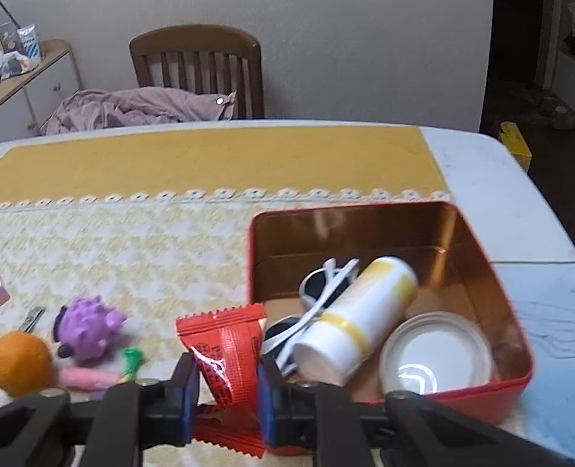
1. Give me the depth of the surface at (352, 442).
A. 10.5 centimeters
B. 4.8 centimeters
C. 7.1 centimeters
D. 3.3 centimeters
C
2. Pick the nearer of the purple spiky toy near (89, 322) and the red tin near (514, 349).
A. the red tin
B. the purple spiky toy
A
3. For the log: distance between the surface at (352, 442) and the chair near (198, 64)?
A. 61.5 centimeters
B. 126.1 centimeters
B
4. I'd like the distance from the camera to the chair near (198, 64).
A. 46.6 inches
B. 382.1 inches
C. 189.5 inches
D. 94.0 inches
A
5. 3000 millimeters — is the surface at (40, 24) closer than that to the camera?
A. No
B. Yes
B
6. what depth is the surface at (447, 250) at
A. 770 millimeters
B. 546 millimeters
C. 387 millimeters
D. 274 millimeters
C
